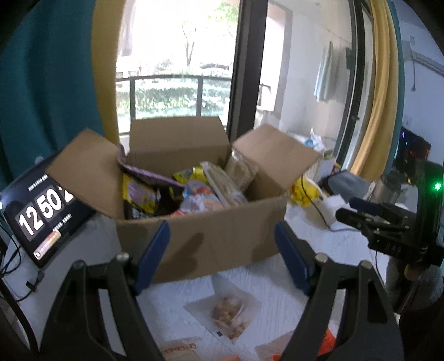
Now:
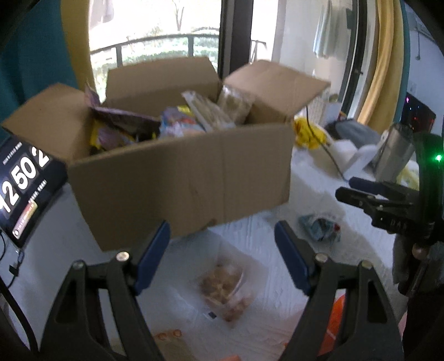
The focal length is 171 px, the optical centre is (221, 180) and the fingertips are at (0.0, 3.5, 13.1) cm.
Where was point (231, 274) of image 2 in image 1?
[234, 305]
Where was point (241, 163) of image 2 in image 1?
[245, 229]
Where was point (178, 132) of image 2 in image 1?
[199, 202]
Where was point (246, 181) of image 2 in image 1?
[248, 241]
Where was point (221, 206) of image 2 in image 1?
[229, 258]
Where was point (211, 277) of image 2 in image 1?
[219, 307]
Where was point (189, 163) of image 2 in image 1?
[209, 230]
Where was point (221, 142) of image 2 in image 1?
[232, 216]
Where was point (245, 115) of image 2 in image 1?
[249, 182]
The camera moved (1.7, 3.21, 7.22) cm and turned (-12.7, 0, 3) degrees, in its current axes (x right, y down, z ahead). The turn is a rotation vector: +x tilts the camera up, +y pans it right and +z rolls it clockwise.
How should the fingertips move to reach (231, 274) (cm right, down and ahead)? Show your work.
In image 1: (234, 305)
Lens distortion: too large to triangulate
Estimated depth ≈ 18.1 cm
Right of the camera ≈ 1.2 cm
Down from the camera ≈ 11.2 cm
Offset = (right, down, depth) - fingertips = (1.2, 11.2, 18.1) - (0.0, 3.5, 13.1) = (1.2, 7.7, 5.0) cm
Between the fingers? no
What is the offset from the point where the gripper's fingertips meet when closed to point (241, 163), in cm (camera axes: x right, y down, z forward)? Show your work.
In image 1: (245, 229)
Lens distortion: small
Corrected for the turn = (245, 229) rotated by (12.7, 0, -3) degrees = (246, 189)
Disparity in y = 189 - 163 = 26 px
Pixels from centre = 189 - 180 = 9 px
Depth = (focal length * move down - pixels from centre * move ahead) / disparity = (171 * 3.21 - 9 * 7.22) / 26 = (548.91 - 64.98) / 26 = 483.93 / 26 = 18.6 cm
Right of the camera = (x - centre x) * depth / focal length = (241 - 221) * 18.6 / 171 = 2.2 cm
Down from the camera = (y - centre y) * depth / focal length = (163 - 180) * 18.6 / 171 = -1.8 cm
Offset = (right, down, depth) - fingertips = (2.2, -1.8, 18.6) - (0.0, 3.5, 13.1) = (2.2, -5.3, 5.5) cm
Between the fingers? no
